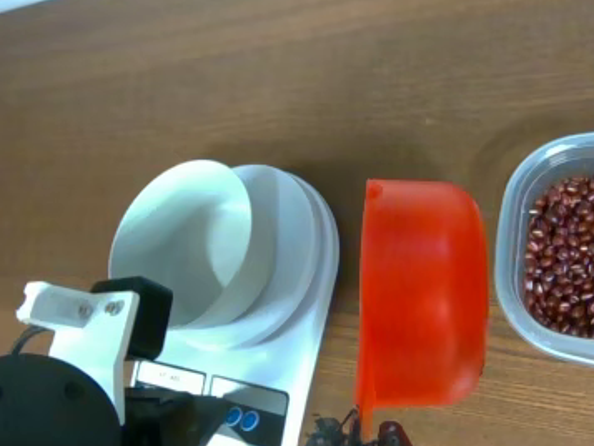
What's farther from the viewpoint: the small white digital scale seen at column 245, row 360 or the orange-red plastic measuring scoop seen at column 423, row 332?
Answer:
the small white digital scale
